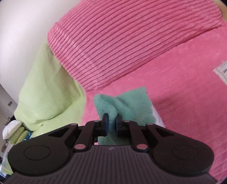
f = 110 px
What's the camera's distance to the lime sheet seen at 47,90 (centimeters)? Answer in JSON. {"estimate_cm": 64.5}
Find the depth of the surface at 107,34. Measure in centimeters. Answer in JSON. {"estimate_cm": 37.2}
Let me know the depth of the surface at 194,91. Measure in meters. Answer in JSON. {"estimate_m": 0.192}
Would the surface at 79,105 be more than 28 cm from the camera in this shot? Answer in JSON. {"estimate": true}
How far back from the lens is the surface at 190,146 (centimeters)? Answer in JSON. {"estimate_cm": 4.8}
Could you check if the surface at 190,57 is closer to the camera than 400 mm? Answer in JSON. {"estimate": true}
